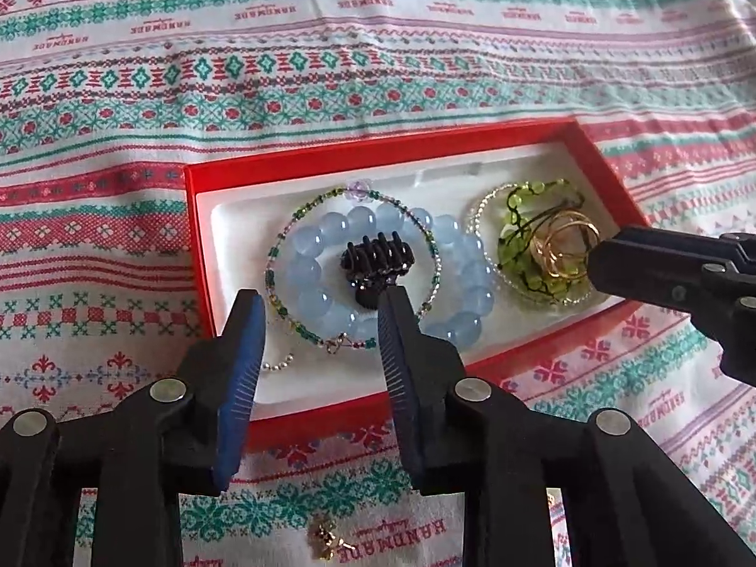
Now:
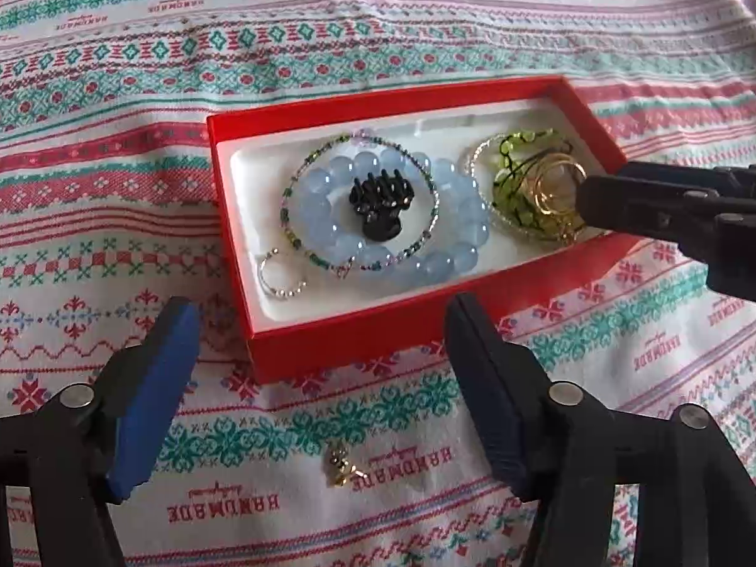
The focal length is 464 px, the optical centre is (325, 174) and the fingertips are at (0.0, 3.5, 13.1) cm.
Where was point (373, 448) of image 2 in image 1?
[362, 521]
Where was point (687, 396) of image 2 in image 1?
[689, 454]
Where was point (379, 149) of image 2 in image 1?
[375, 204]
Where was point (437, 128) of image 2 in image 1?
[439, 177]
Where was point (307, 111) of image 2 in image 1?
[299, 158]
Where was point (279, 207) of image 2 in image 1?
[264, 269]
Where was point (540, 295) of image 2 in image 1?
[543, 357]
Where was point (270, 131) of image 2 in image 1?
[257, 181]
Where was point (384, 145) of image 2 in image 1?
[381, 199]
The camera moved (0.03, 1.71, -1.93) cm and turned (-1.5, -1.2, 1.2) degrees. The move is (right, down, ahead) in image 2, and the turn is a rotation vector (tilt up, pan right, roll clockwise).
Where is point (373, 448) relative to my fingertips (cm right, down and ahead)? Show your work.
Same point in image 1: (362, 521)
Lens distortion: too large to triangulate
Depth by eye ≈ 15.8 cm
Right of the camera ≈ 1.9 cm
Down from the camera ≈ 10.7 cm
Offset = (right, down, depth) − fingertips = (1.9, 10.7, 15.8) − (0.0, 3.5, 13.1) = (1.9, 7.2, 2.7) cm
Between the fingers? no
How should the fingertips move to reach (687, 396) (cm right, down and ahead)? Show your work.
Same point in image 1: (689, 454)
Lens distortion: too large to triangulate
Depth by eye ≈ 16.2 cm
Right of the camera ≈ 18.5 cm
Down from the camera ≈ 11.3 cm
Offset = (right, down, depth) − fingertips = (18.5, 11.3, 16.2) − (0.0, 3.5, 13.1) = (18.5, 7.8, 3.1) cm
Between the fingers? no
